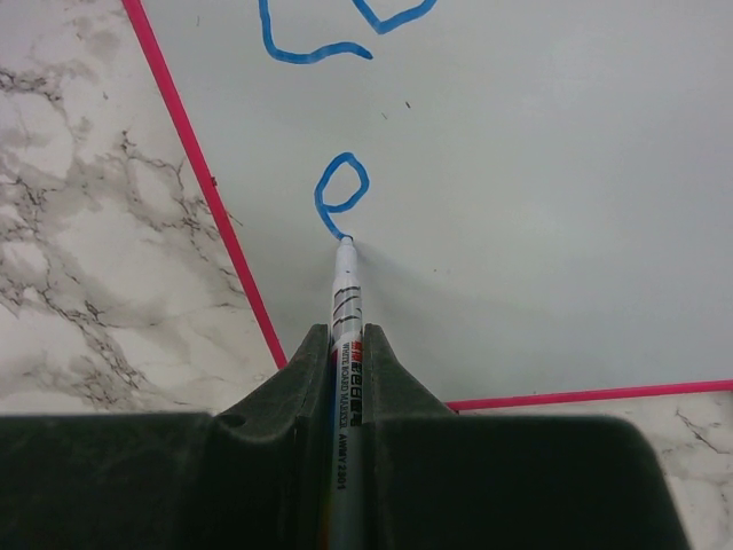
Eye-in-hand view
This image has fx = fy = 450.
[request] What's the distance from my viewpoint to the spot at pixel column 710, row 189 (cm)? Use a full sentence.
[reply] The spot at pixel column 710, row 189 appears at a camera distance of 15.7 cm.
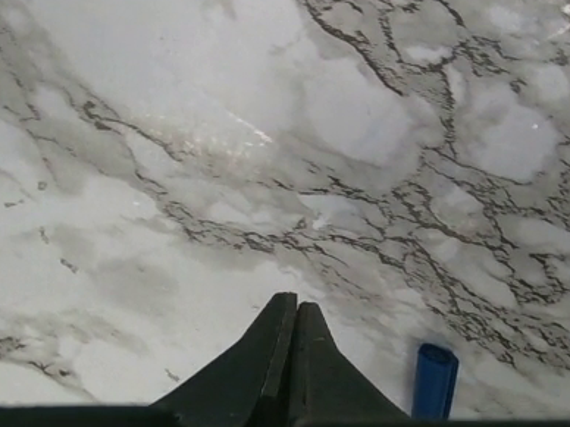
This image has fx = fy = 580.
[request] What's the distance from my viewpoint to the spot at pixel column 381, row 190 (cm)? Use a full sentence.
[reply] The spot at pixel column 381, row 190 appears at a camera distance of 16.9 cm.
